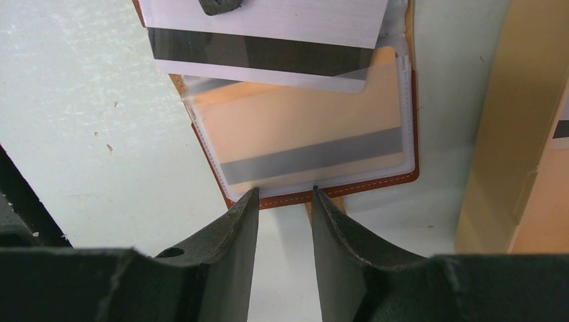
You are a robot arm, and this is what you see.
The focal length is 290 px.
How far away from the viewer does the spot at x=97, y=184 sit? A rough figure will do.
6 inches
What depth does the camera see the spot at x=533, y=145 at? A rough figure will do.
4 inches
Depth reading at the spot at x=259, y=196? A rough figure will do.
6 inches
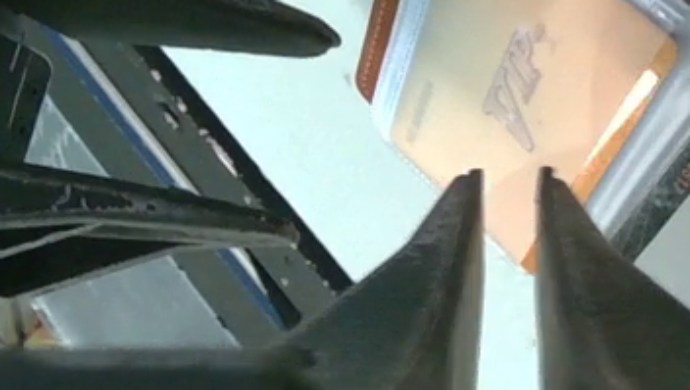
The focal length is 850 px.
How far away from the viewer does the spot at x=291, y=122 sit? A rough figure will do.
12 inches
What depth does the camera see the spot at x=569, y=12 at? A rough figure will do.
6 inches
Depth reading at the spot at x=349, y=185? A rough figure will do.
11 inches
